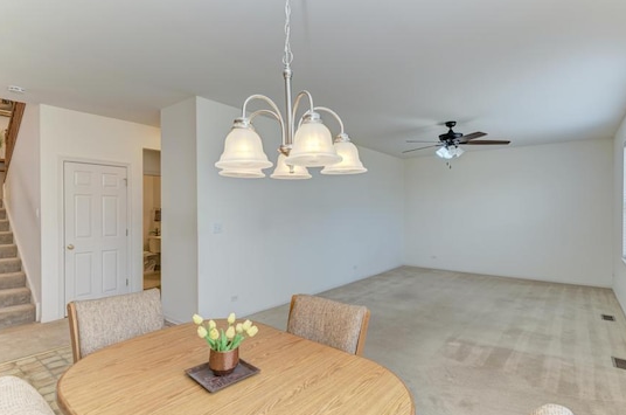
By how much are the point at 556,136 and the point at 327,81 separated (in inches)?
181

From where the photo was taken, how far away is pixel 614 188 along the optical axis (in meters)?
5.58

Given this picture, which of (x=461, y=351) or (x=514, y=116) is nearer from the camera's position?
(x=461, y=351)

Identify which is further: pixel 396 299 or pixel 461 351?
pixel 396 299

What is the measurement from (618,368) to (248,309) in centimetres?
372

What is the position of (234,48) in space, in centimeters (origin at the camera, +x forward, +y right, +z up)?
(267, -60, 121)

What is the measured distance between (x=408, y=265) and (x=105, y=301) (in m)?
7.02

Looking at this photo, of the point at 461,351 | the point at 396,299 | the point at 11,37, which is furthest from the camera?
the point at 396,299

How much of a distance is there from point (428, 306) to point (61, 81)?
4.99 meters

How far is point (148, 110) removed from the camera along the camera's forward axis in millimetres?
4281

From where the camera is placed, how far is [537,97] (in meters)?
3.85

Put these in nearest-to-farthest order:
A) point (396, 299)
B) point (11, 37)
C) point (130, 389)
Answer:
point (130, 389) → point (11, 37) → point (396, 299)

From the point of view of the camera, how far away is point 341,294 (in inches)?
220

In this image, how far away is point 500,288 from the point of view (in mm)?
5940

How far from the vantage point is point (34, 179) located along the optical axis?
13.9 feet

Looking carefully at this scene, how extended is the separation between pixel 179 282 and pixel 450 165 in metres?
6.05

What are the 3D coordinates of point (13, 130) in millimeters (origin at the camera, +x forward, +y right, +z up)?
(4850, -4188, 1076)

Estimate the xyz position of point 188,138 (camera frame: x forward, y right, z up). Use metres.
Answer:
(3.90, -1.40, 0.77)

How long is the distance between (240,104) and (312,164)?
9.17 ft

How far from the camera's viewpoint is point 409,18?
88.8 inches

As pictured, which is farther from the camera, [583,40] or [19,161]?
[19,161]

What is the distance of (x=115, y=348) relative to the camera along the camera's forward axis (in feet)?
5.45

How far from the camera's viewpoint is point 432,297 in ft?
17.4
